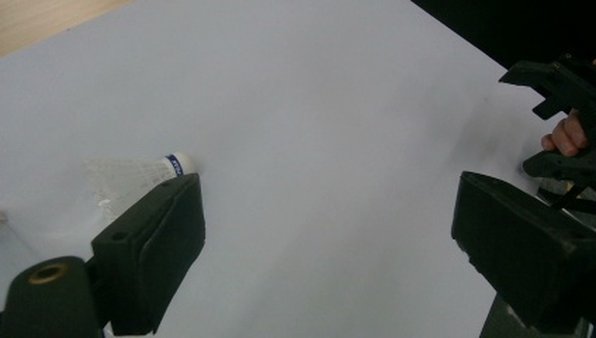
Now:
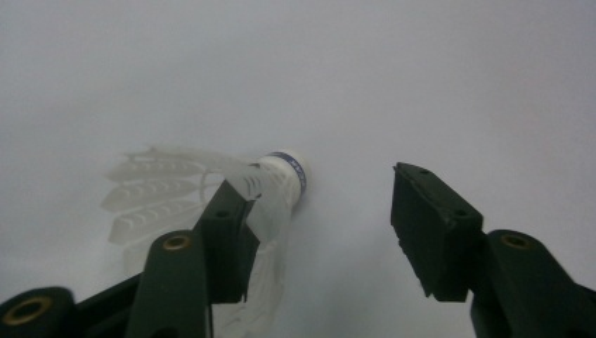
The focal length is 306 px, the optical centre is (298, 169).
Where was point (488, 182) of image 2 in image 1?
[309, 137]
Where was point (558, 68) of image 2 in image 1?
[358, 54]
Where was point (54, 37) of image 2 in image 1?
[25, 111]
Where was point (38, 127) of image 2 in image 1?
[38, 166]
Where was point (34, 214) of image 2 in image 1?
[54, 211]
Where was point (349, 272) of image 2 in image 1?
[231, 202]
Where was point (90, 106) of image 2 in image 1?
[63, 147]
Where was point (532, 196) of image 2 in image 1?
[336, 140]
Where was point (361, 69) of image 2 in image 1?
[226, 86]
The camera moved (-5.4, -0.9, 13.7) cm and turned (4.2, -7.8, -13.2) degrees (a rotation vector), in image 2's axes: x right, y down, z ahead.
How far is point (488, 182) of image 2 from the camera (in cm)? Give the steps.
Match in image 1: (309, 137)
Lens distortion: small
Corrected for the turn = (309, 137) rotated by (-4.2, 7.8, 13.2) degrees = (355, 167)
Disparity in x = 355 − 488 = -133 px
Pixels from centre = 355 − 298 = 57 px
Depth = (focal length × move right − pixels from centre × move ahead) ÷ disparity = (306 × (-5.4) − 57 × 13.7) ÷ (-133) = (-1652.4 − 780.9) ÷ (-133) = -2433.3 ÷ (-133) = 18.3 cm
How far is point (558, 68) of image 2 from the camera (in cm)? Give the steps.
Match in image 1: (358, 54)
Lens distortion: small
Corrected for the turn = (358, 54) rotated by (-4.2, 7.8, 13.2) degrees = (423, 96)
Disparity in x = 423 − 558 = -135 px
Pixels from centre = 423 − 298 = 125 px
Depth = (focal length × move right − pixels from centre × move ahead) ÷ disparity = (306 × (-5.4) − 125 × 13.7) ÷ (-135) = (-1652.4 − 1712.5) ÷ (-135) = -3364.9 ÷ (-135) = 24.9 cm
